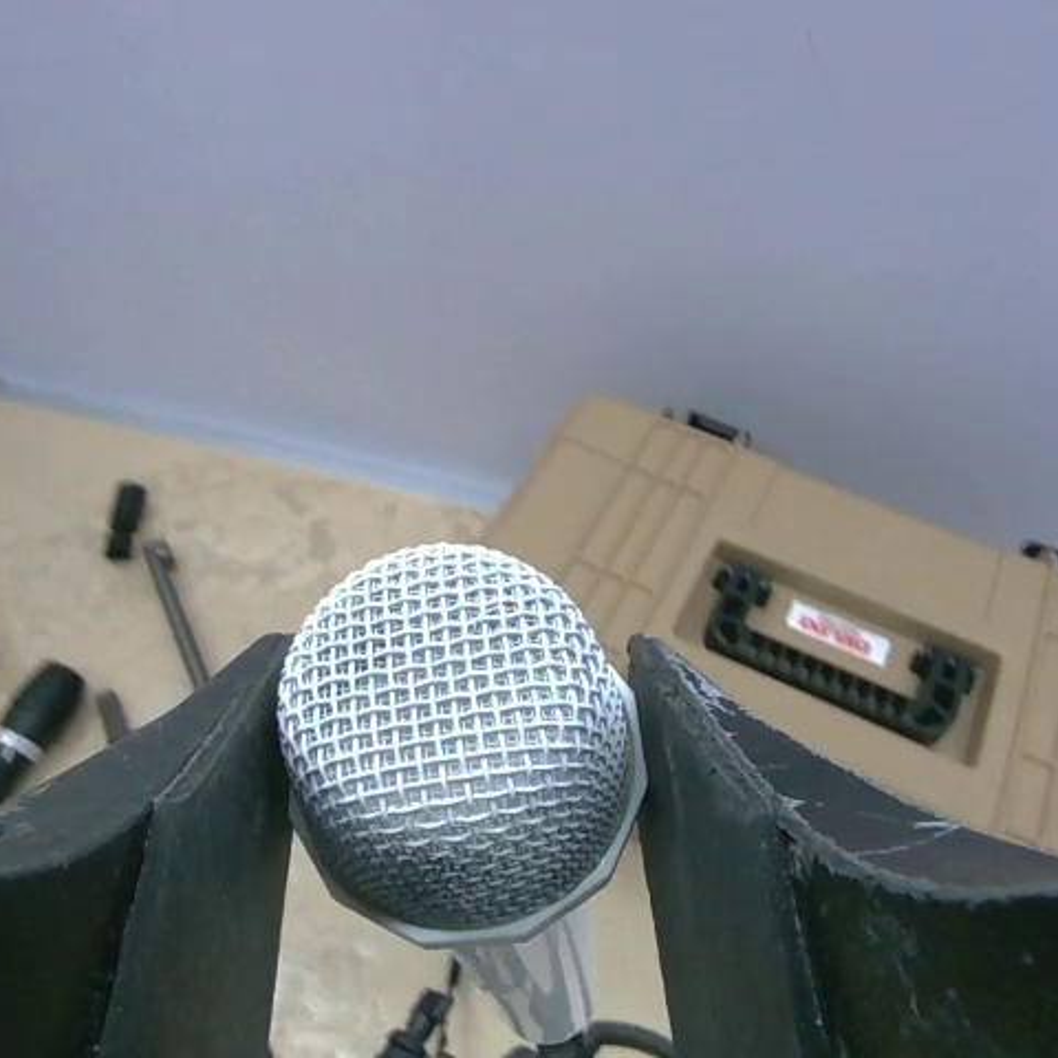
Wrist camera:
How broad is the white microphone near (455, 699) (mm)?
Approximately 44 mm
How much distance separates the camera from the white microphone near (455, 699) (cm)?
Approximately 11.4 cm
